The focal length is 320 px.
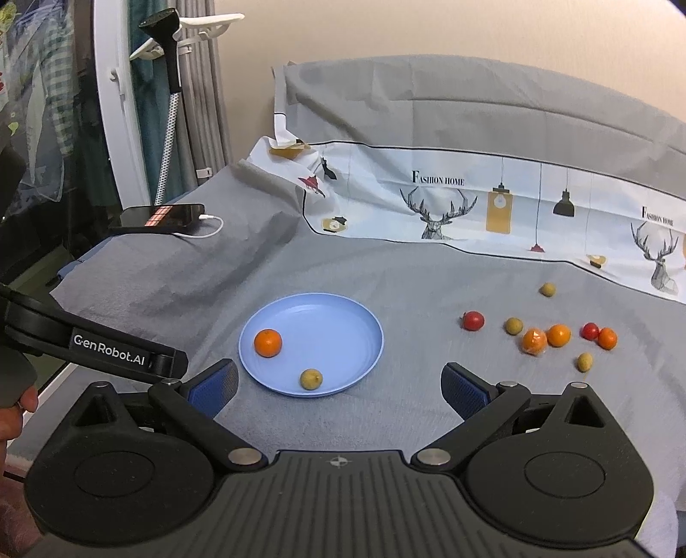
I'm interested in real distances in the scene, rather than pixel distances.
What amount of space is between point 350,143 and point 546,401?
75.9 cm

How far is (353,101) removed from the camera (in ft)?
2.26

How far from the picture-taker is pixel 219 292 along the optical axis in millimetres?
488

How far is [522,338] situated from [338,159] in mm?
577

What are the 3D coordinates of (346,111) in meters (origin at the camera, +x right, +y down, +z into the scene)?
(0.013, -0.428, 0.701)

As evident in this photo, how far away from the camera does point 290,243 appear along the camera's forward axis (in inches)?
26.43

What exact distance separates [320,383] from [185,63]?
2.930 ft

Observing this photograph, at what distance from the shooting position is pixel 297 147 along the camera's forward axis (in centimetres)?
67.9

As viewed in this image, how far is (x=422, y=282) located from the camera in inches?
22.13

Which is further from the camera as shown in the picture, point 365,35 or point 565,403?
point 365,35

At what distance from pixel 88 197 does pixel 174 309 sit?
1608mm

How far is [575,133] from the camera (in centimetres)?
52.5

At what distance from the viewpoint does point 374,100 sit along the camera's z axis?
2.215ft

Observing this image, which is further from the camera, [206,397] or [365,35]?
[365,35]

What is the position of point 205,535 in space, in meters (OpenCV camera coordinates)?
(-0.021, 0.037, 0.034)

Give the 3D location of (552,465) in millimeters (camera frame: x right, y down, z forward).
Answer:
(42, 35, 46)

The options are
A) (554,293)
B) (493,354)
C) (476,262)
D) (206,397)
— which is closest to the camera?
(206,397)

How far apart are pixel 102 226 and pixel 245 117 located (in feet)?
4.38

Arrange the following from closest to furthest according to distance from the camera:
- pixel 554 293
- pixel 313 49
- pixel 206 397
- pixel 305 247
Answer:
pixel 206 397 < pixel 554 293 < pixel 305 247 < pixel 313 49

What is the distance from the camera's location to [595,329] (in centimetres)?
40.1

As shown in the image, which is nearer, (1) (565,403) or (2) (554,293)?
(1) (565,403)

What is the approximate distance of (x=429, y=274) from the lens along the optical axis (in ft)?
1.91

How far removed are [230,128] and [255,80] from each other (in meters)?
0.22
